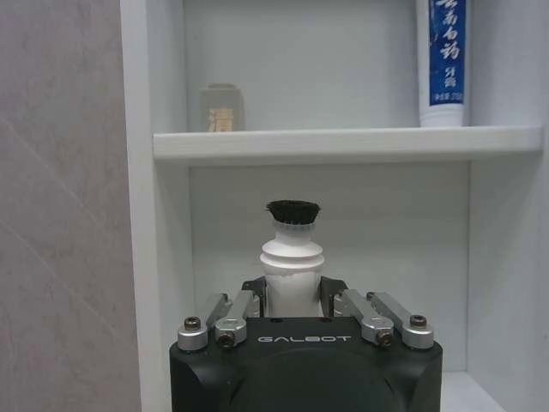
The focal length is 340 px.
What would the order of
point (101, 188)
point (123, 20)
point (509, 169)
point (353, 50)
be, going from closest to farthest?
point (123, 20) < point (509, 169) < point (353, 50) < point (101, 188)

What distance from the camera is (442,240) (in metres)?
0.33

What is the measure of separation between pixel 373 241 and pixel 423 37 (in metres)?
0.18

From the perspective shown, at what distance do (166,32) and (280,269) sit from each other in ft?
0.67

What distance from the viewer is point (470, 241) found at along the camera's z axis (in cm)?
32.0

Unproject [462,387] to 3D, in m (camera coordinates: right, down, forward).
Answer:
(0.171, 0.161, 0.305)

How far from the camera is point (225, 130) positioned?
263 millimetres

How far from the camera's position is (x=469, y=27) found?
10.83 inches

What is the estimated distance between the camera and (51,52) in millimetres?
330

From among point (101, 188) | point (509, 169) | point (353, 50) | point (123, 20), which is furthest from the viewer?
point (101, 188)

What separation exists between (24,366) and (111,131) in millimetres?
262

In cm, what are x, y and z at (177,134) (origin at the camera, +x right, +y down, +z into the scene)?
(-6.6, -5.2, 23.1)

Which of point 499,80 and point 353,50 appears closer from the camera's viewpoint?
point 499,80

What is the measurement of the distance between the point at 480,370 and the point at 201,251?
0.28 meters

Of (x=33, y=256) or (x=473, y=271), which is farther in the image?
(x=33, y=256)

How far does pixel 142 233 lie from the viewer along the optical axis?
233mm

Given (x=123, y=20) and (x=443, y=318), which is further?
(x=443, y=318)

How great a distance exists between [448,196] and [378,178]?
6.9 centimetres

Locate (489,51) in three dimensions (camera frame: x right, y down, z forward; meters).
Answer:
(0.177, -0.131, 0.278)

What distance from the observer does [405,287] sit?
0.33m

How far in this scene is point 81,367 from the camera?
35.1cm

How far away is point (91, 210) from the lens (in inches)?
13.41

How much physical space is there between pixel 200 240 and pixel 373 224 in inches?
6.65
